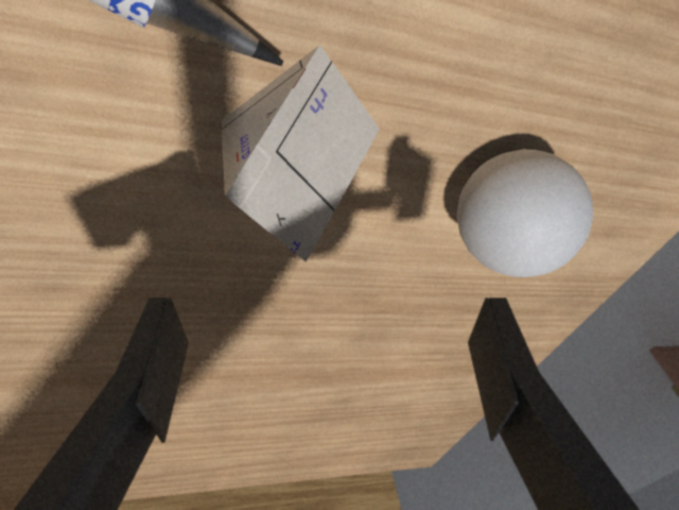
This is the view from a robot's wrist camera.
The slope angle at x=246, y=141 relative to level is 90°.
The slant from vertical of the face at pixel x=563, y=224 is 55°.
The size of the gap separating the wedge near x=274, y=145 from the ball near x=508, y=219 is 44 mm.
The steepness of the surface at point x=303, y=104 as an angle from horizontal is 44°.
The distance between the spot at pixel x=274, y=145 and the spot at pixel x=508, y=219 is 90 mm.
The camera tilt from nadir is 48°.
